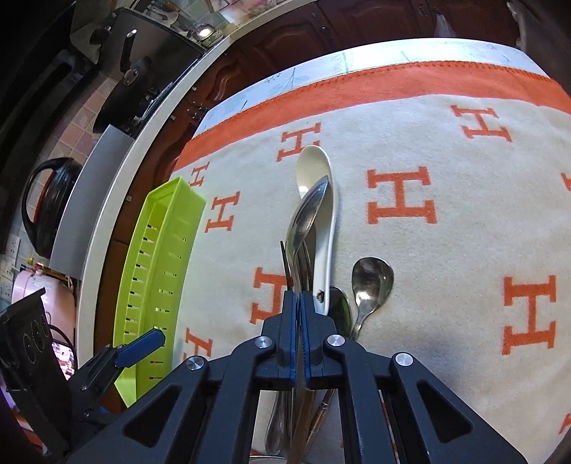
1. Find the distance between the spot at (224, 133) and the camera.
30.0 centimeters.
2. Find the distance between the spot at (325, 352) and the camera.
7.6 centimeters.
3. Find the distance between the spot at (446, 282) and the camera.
10.2 centimeters.
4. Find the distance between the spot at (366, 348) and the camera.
11.3 centimeters.
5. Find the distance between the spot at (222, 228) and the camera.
21.4 centimeters.
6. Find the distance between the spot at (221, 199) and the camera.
23.4 centimeters.
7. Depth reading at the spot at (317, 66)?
25.9 centimeters.
